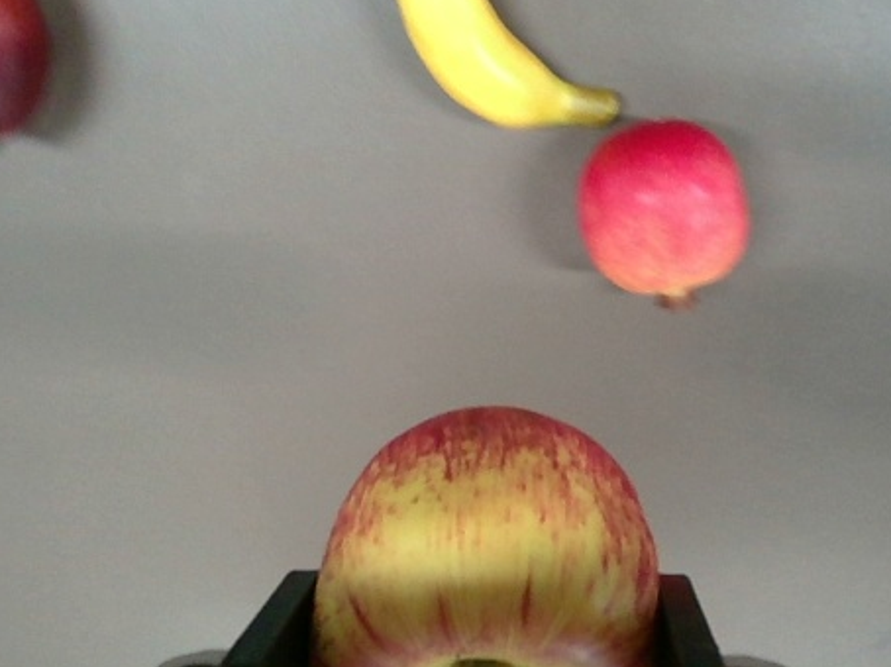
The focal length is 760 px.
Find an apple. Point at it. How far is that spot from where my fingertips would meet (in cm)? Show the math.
Where the fingertips would meet: at (486, 629), depth: about 16.4 cm
Apple: at (485, 593), depth: about 12.5 cm
Forward = object depth - fingertip depth = 12.5 - 16.4 = -3.9 cm
Right of the fingertips: about 0.2 cm
Down from the fingertips: about -2.1 cm
Straight-line distance = sqrt(forward^2 + right^2 + down^2) = sqrt((-3.9)^2 + 0.2^2 + (-2.1)^2) = 4.4 cm
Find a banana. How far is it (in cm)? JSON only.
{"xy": [485, 69], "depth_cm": 32.4}
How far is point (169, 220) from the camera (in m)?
0.385
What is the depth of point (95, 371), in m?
0.419
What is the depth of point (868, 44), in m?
0.352
